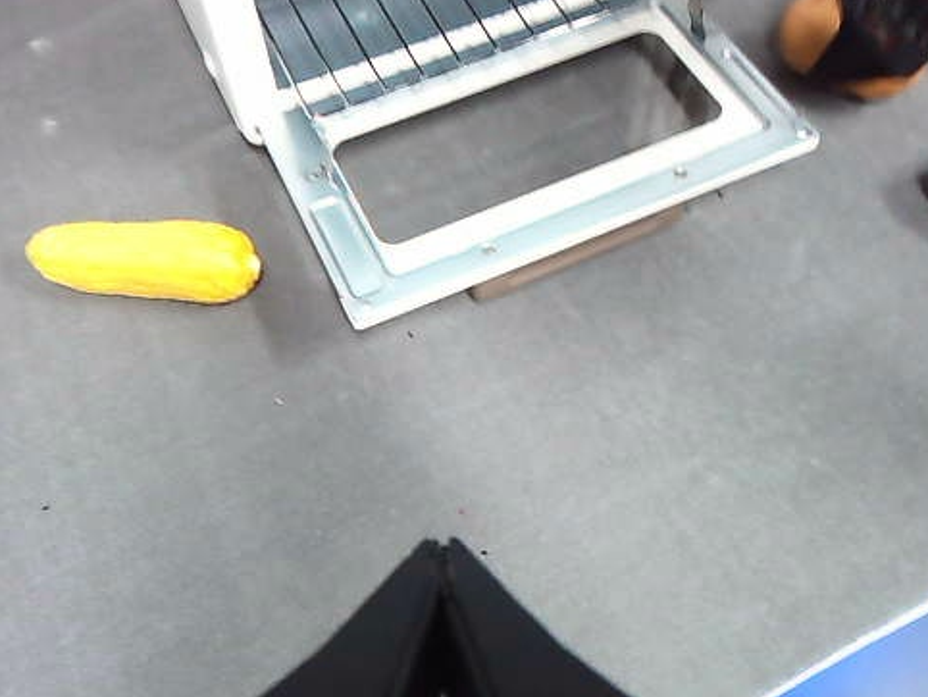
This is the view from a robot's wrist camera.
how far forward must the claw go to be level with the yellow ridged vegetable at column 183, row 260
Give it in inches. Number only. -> 14.9
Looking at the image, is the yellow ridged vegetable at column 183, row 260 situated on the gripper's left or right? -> left
